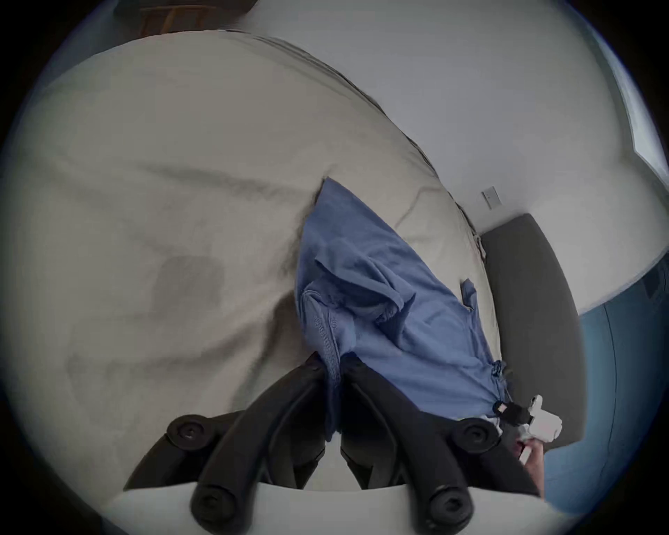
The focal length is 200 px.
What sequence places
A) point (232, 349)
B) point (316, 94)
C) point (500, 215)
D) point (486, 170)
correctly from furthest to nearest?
point (500, 215) > point (486, 170) > point (316, 94) > point (232, 349)

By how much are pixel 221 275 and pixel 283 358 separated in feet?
0.260

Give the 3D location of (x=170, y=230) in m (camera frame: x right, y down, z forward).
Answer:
(-0.126, -0.029, 0.115)

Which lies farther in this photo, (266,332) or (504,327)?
(504,327)

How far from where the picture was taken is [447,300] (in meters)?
0.343

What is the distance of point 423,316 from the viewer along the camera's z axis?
27.6cm

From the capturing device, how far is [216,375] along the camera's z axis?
0.347 ft

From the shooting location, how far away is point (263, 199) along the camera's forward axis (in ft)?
0.598

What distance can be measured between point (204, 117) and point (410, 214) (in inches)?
16.84

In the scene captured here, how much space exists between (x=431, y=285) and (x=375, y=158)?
318 millimetres

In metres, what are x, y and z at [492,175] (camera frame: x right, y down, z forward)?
(1.017, -0.597, 0.916)

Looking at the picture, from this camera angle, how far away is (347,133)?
0.385m

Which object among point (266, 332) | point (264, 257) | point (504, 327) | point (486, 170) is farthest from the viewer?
point (486, 170)

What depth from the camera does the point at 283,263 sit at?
0.173 meters

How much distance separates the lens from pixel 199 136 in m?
0.151

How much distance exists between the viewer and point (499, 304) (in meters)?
0.884

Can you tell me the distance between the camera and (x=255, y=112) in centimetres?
22.1

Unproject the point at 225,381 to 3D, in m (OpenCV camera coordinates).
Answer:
(-0.075, 0.077, 0.108)

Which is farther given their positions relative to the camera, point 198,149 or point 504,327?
point 504,327

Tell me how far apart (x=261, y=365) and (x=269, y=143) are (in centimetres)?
25.2

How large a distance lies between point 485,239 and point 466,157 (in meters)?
0.633

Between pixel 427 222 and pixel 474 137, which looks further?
pixel 474 137

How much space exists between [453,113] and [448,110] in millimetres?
28
